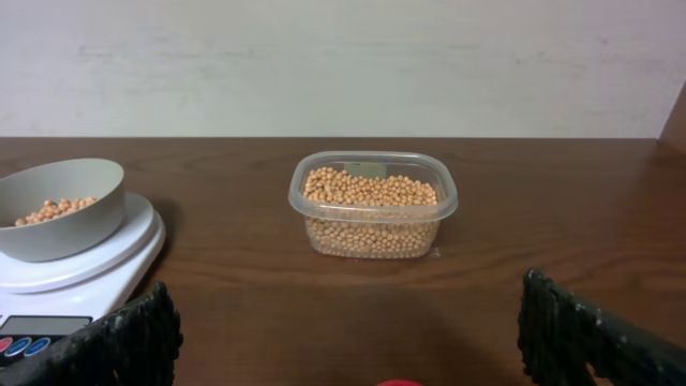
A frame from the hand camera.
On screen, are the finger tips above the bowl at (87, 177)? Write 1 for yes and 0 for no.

0.

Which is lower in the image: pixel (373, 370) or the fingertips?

In the image, pixel (373, 370) appears lower than the fingertips.

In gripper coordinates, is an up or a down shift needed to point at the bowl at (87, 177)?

For pointing at the bowl at (87, 177), the required vertical shift in the tool frame is down.

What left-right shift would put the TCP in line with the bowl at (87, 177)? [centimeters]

26.6 centimetres to the left or so.

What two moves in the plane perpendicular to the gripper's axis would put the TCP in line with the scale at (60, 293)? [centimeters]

It's 23.6 centimetres to the left and 12.7 centimetres down.

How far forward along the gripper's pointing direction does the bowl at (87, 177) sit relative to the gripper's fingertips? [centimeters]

Estimated 26.0 centimetres.

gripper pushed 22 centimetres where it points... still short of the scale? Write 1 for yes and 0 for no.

0

